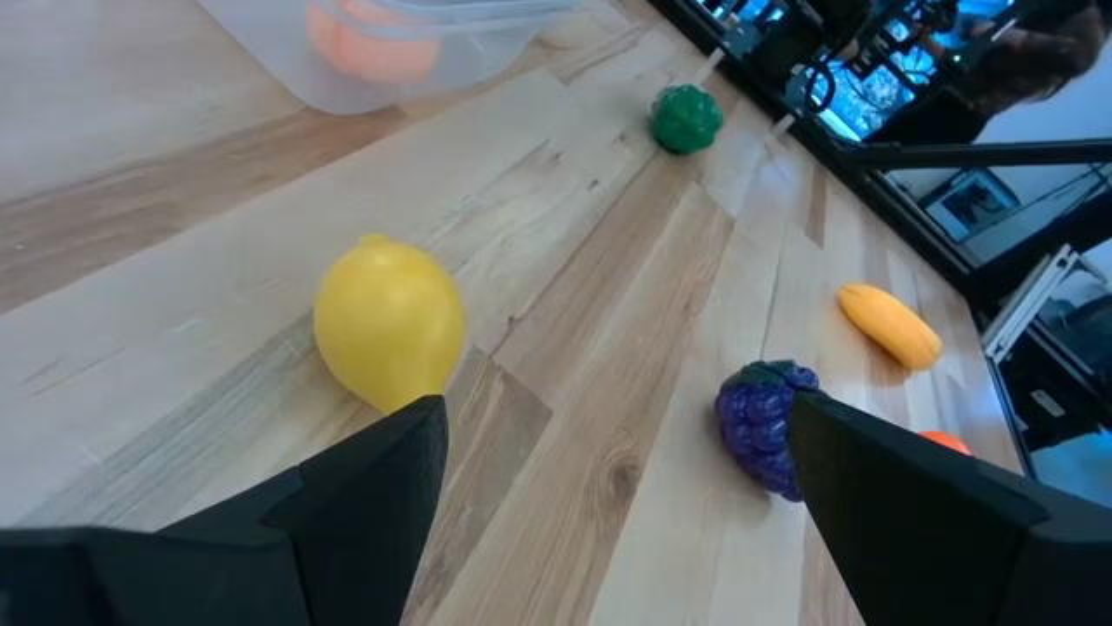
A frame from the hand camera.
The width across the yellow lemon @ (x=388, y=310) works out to 43 mm.
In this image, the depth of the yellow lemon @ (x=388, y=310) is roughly 153 mm.
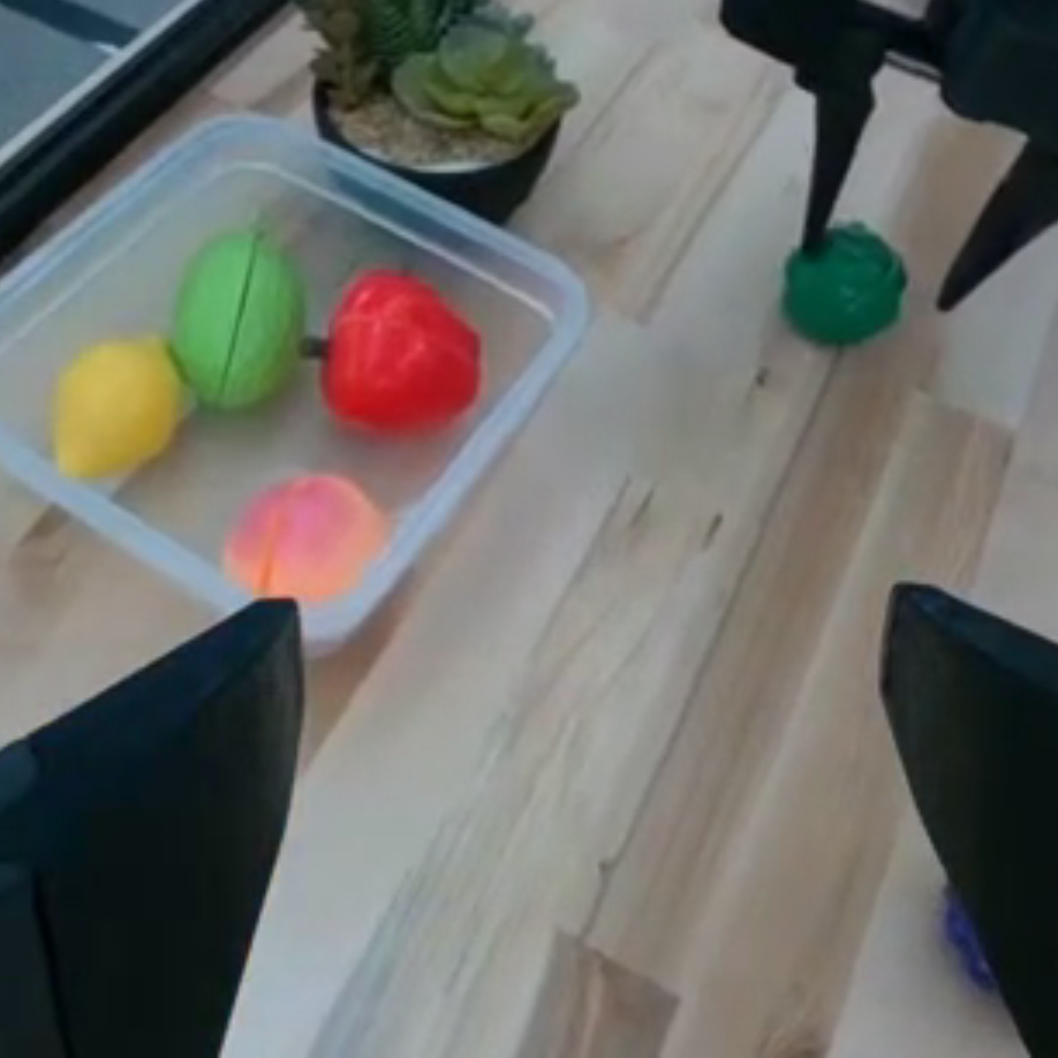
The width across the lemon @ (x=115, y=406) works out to 41 mm.
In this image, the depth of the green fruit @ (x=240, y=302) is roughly 404 mm.
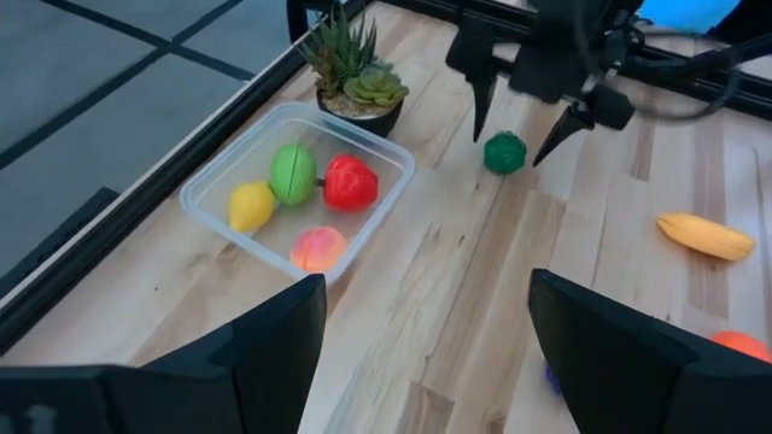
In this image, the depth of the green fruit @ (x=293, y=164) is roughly 402 mm.
